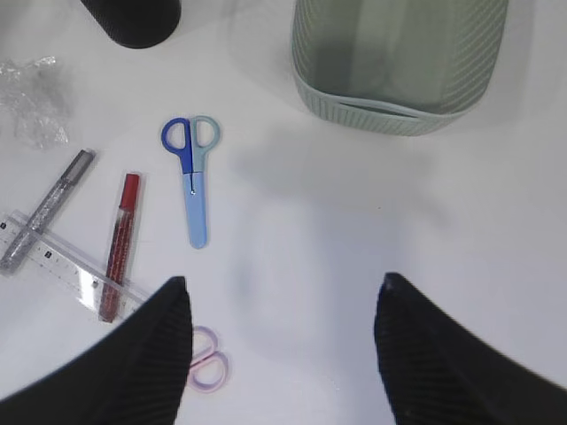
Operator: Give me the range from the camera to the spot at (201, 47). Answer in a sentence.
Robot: The distance between the lens and the spot at (201, 47) is 42.6 centimeters.
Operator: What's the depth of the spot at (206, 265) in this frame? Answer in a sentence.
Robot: The estimated depth of the spot at (206, 265) from the camera is 38.8 centimeters.
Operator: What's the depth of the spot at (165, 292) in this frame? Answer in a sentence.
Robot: The camera sees the spot at (165, 292) at a depth of 10.5 centimeters.
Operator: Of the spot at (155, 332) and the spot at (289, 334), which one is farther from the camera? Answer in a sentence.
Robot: Comparing the spot at (289, 334) with the spot at (155, 332), the object at greater depth is the spot at (289, 334).
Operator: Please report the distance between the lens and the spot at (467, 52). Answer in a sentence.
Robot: In camera coordinates, the spot at (467, 52) has a depth of 37.6 centimeters.
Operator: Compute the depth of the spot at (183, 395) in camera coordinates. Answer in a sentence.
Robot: The spot at (183, 395) lies at roughly 36.9 centimeters from the camera.
